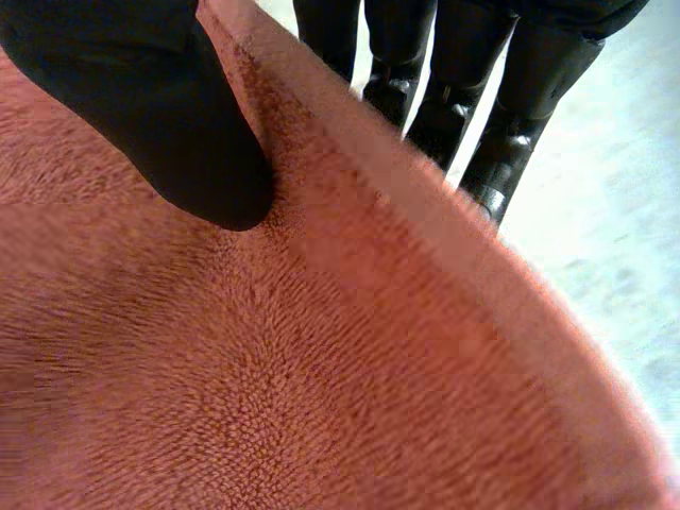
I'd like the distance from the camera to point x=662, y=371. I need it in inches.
Close to 27.0 inches.
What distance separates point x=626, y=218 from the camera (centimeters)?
75.6 centimeters from the camera.
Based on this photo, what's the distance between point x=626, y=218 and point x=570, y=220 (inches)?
They're about 4.0 inches apart.
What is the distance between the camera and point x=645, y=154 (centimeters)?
Estimated at 78.7 centimeters.
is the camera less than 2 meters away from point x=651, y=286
yes
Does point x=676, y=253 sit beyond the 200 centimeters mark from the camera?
no
